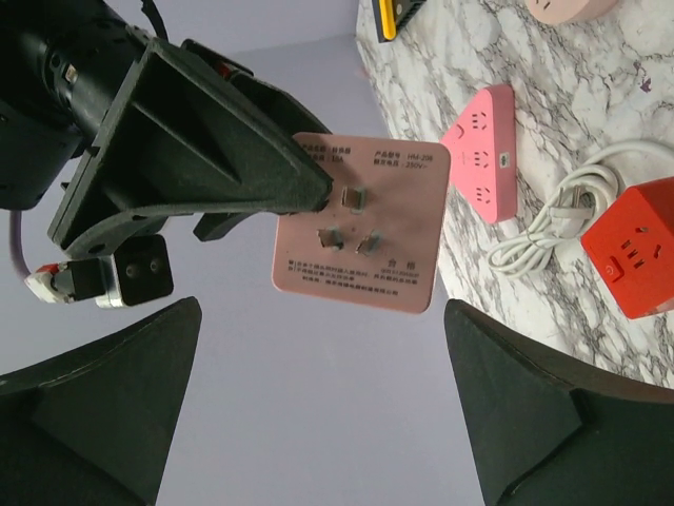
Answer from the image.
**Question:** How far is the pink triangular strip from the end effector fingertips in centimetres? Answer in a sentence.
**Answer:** The straight-line distance between the gripper tips and the pink triangular strip is 38.1 centimeters.

